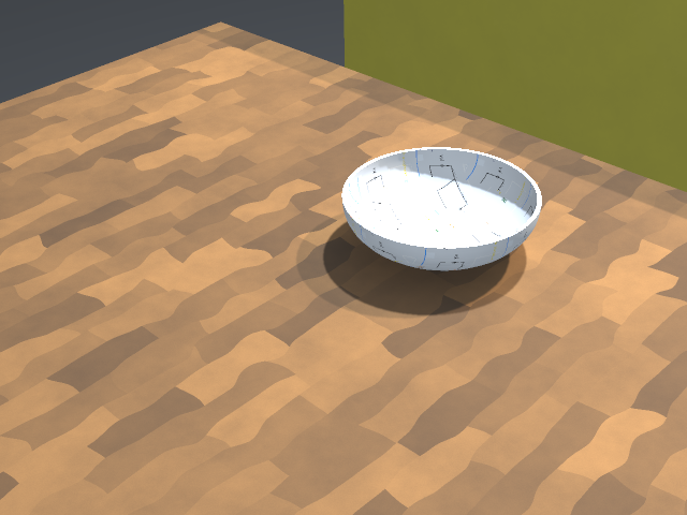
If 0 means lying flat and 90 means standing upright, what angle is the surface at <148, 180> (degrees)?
~0°

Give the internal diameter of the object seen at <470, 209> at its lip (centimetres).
~17.6 cm

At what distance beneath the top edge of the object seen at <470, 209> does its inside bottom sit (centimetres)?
~4.7 cm

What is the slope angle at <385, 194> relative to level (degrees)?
~42°

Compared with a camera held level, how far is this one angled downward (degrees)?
~34°

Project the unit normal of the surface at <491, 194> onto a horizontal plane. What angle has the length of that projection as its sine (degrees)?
~43°

